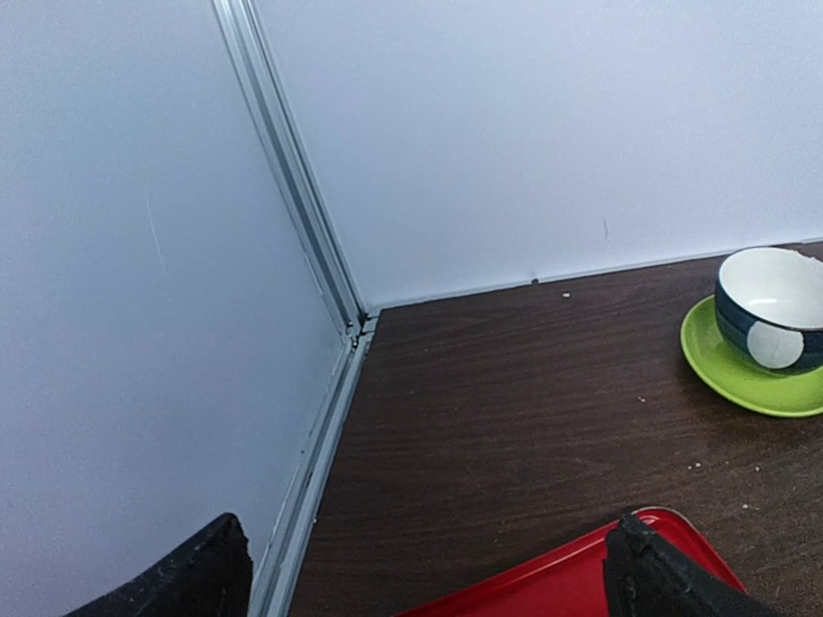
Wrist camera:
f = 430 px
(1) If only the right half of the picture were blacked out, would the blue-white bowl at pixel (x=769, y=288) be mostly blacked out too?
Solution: yes
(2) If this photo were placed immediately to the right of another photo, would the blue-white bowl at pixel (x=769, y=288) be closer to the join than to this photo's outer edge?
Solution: no
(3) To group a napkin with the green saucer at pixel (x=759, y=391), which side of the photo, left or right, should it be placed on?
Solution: right
